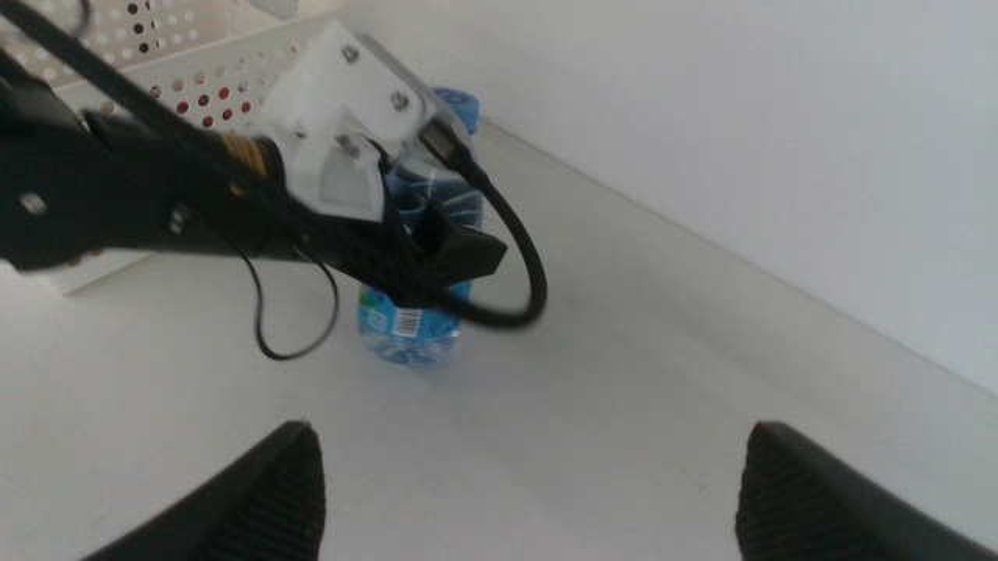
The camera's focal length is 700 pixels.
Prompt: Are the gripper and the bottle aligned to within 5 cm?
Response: no

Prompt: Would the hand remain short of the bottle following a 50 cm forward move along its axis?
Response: no

